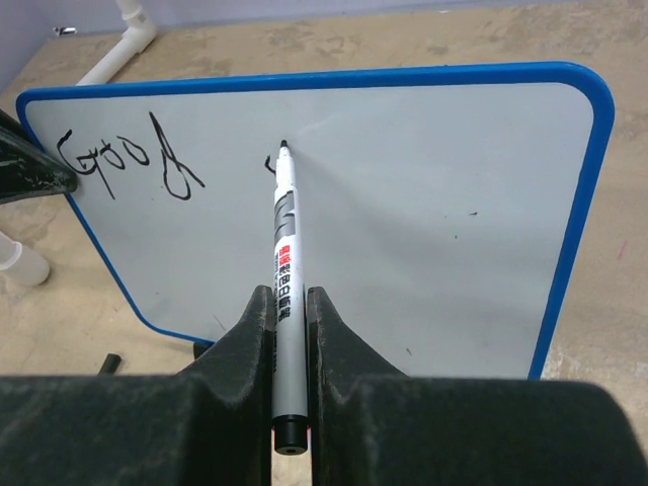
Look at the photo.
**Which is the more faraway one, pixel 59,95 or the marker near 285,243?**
Pixel 59,95 is further.

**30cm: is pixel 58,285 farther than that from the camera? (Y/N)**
Y

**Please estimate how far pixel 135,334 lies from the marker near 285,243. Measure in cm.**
About 30.1cm apart.

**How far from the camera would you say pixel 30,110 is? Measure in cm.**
23.7cm, roughly.

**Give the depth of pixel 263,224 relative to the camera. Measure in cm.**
23.7cm from the camera.

